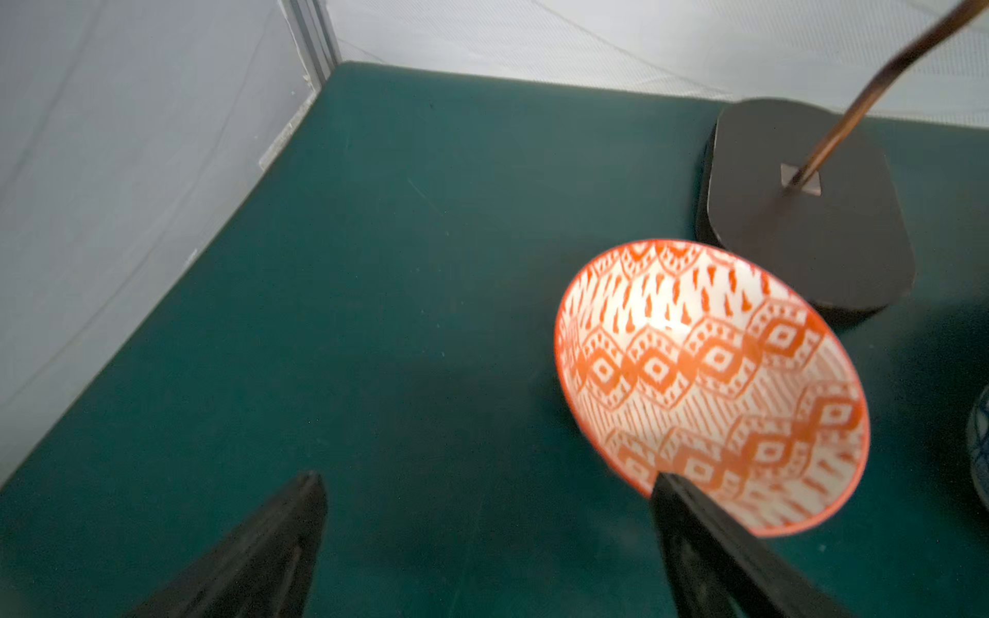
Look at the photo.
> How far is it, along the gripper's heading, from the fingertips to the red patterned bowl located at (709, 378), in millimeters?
71 mm.
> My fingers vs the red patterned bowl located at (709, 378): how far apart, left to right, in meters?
Right by 0.105 m.
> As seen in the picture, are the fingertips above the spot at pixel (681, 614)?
Yes.
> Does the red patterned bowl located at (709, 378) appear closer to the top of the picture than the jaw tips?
Yes.
